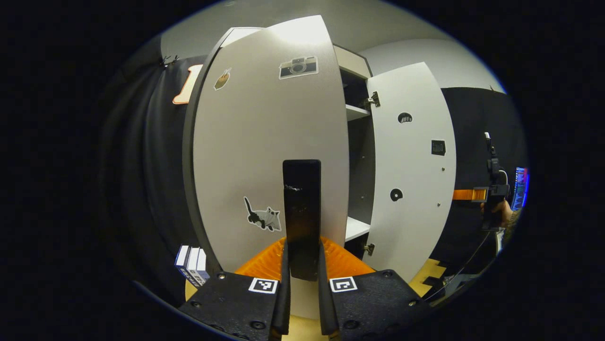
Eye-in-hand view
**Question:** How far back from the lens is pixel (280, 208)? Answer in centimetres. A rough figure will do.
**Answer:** Estimated at 15cm.

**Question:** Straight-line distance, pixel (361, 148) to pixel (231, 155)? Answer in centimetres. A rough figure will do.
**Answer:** About 45cm apart.

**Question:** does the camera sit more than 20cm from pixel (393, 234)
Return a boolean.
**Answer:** true

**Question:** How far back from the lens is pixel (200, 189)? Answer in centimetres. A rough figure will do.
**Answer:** Roughly 20cm.

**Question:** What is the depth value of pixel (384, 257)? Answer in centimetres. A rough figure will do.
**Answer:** Around 38cm.

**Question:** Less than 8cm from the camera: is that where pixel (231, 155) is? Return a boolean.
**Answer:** false

